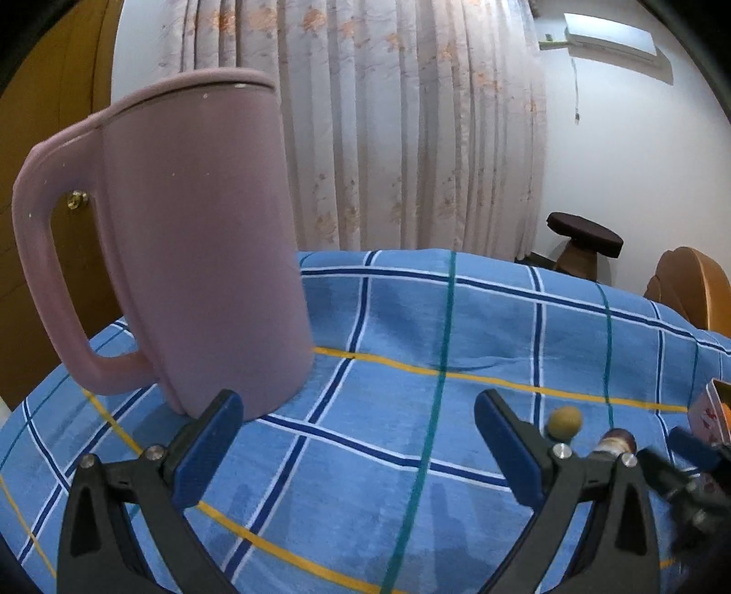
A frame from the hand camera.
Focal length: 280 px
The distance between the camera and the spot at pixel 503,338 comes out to 20.0 cm.
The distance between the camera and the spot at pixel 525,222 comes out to 181.7 cm.
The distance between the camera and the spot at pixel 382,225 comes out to 105.6 cm.
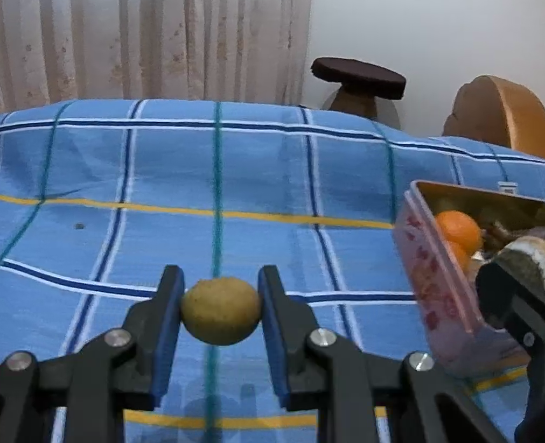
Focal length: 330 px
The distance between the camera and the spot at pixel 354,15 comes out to 200.6 cm.
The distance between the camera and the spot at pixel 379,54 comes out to 211.1 cm.
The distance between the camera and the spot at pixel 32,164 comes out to 24.1 cm.
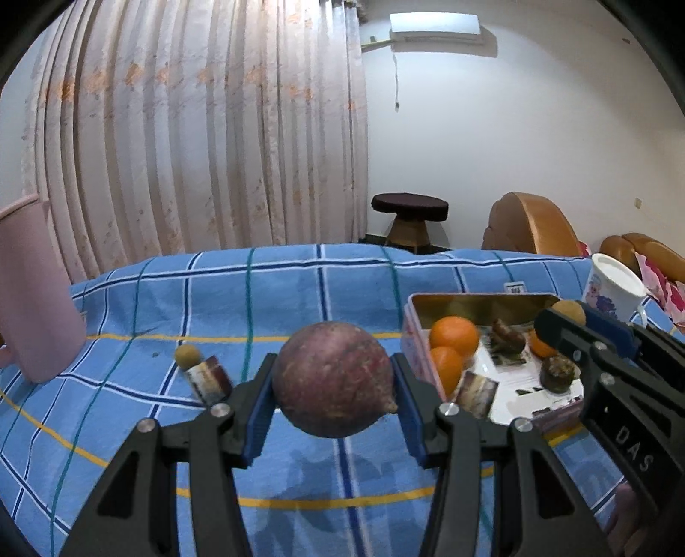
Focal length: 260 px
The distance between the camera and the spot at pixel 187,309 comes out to 26.1 cm.
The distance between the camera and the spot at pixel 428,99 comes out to 174.4 cm.
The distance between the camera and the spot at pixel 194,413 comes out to 17.3 cm.
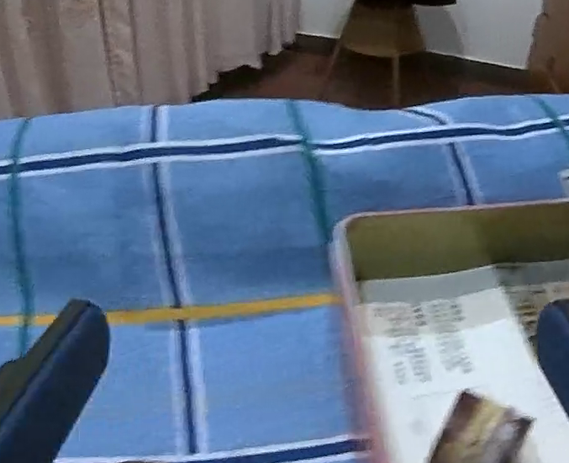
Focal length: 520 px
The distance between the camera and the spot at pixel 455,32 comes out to 222.7 cm.
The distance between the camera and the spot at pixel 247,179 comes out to 24.8 cm.
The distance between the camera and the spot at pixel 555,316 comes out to 9.9 cm.
